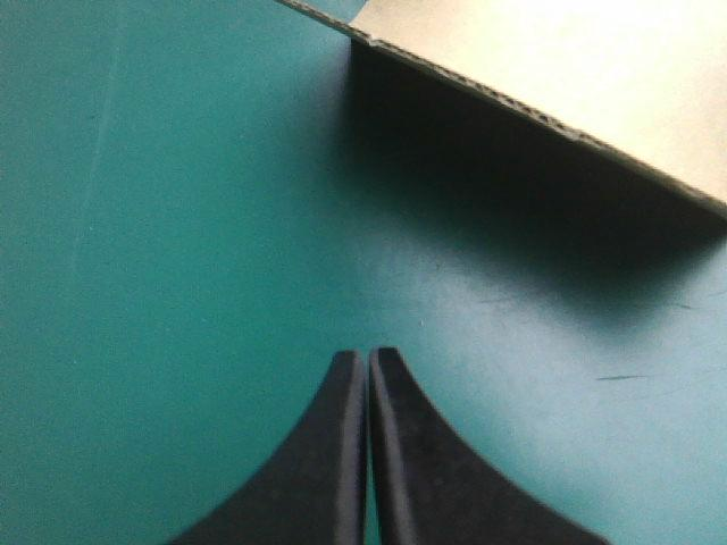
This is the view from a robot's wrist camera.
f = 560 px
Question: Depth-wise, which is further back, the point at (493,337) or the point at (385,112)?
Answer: The more distant is the point at (385,112).

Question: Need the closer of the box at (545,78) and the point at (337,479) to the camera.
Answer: That's the point at (337,479).

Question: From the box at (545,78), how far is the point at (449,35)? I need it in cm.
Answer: My estimate is 4.2 centimetres.

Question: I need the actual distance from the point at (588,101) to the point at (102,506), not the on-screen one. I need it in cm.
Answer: Around 23.8 centimetres.

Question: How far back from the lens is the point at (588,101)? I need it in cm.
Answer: Depth: 21.4 centimetres.

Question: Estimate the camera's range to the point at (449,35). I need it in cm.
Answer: About 22.9 centimetres.

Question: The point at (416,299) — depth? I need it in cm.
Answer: 20.9 centimetres.

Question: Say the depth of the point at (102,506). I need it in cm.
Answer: Approximately 21.2 centimetres.

